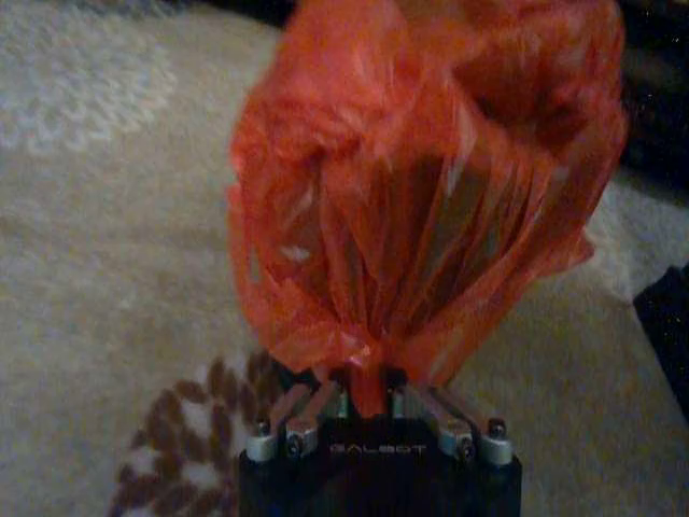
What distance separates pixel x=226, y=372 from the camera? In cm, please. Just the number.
36.4
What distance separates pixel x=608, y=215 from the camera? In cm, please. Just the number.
74.3
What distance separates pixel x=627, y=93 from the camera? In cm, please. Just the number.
74.8
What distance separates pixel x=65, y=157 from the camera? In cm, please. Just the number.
45.0
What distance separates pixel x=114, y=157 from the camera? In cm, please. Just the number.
47.3
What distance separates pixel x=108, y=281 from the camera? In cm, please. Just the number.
38.1
